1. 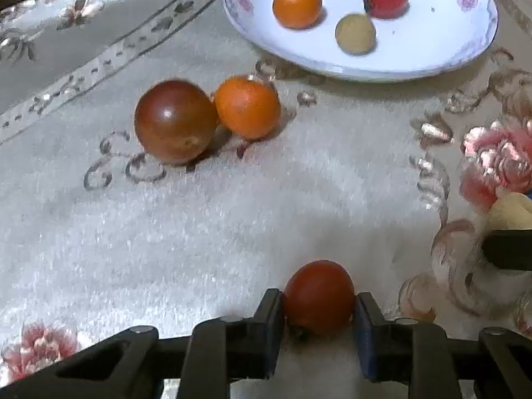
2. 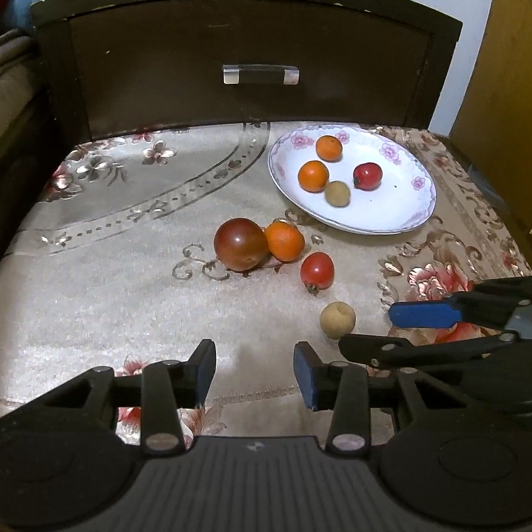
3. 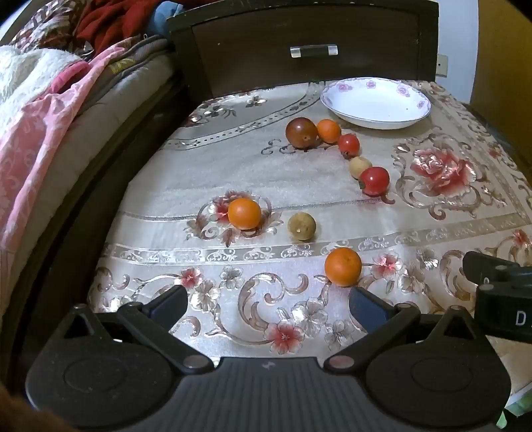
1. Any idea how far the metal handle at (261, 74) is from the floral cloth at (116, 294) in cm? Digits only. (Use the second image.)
28.6
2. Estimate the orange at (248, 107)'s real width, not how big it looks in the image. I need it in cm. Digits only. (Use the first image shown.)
3.2
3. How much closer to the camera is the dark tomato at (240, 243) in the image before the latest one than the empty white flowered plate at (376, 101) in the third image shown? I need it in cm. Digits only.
11.7
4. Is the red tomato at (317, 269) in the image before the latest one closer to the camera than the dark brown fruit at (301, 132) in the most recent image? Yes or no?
Yes
